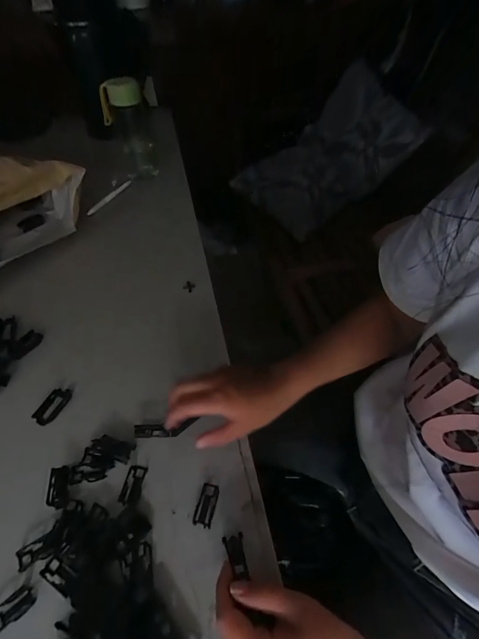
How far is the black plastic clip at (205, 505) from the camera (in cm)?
34.6
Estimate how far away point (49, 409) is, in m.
0.415
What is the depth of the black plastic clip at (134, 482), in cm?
36.5
